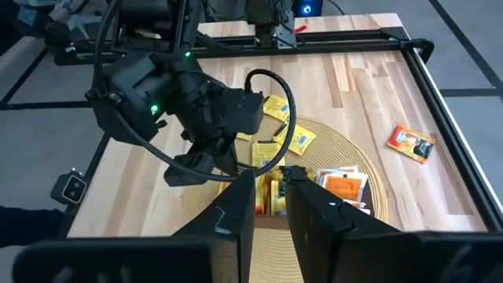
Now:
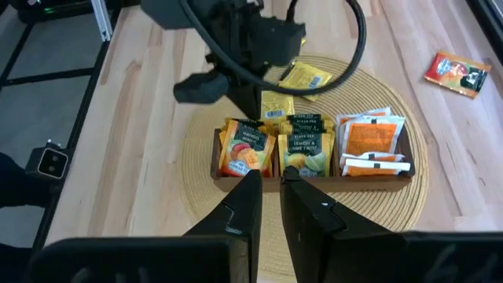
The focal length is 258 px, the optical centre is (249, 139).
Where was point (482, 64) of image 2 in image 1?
[430, 137]
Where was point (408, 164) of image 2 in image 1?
[368, 210]
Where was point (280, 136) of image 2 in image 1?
[273, 181]
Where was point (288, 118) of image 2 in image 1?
[279, 168]
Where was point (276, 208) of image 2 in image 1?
[265, 242]
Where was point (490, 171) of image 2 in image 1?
[434, 222]
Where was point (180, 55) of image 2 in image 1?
hidden
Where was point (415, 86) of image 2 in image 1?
[380, 149]
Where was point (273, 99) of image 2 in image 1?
[267, 150]
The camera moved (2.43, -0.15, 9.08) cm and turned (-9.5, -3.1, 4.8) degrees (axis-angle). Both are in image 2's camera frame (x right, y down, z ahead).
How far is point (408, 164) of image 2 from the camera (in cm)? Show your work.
Same point in image 1: (368, 210)
Lens distortion: small
Corrected for the turn = (368, 210) rotated by (9.5, 3.1, -4.8) degrees = (386, 156)
Disparity in x = 386 - 408 = -22 px
Pixels from centre = 386 - 249 = 137 px
Depth = (focal length * move right - pixels from centre * move ahead) / disparity = (258 * 2.43 - 137 * 9.08) / (-22) = (626.94 - 1243.96) / (-22) = -617.02 / (-22) = 28.0 cm
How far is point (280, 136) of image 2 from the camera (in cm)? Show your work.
Same point in image 1: (273, 181)
Lens distortion: small
Corrected for the turn = (273, 181) rotated by (9.5, 3.1, -4.8) degrees = (288, 135)
Disparity in x = 288 - 280 = 8 px, too small to triangulate
Estimated depth ~ 33.3 cm
